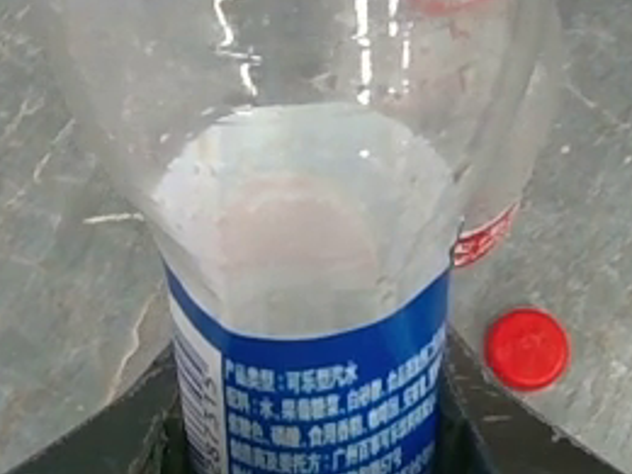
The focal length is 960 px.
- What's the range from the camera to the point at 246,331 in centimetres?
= 8.4
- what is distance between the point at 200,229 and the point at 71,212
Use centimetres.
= 34.5
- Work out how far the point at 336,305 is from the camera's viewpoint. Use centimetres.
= 8.3
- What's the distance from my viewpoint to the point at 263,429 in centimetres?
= 8.8
